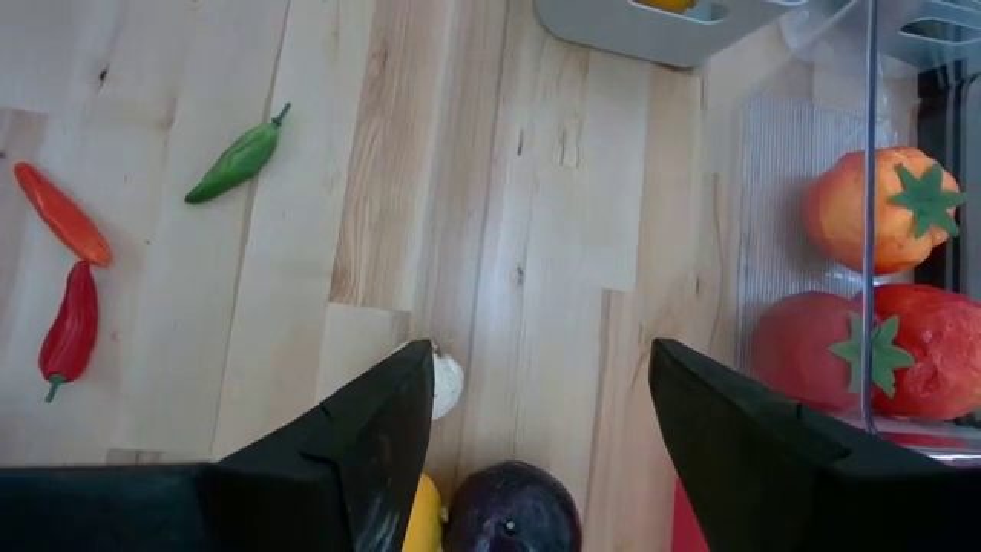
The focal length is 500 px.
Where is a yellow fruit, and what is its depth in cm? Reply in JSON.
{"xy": [426, 514], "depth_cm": 22.6}
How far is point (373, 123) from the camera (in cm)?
27.3
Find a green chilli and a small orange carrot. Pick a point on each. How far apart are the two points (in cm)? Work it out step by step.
Green chilli: at (239, 163), depth ≈ 24.5 cm
Small orange carrot: at (69, 223), depth ≈ 22.5 cm
Offset in the image plane ≈ 7.5 cm
Depth offset = 24.5 − 22.5 = 2.0 cm
Distance = √(offset in the image plane² + depth offset²) = √(7.5² + 2.0²) = 7.8 cm
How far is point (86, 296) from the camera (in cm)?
22.6
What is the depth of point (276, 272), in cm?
25.3
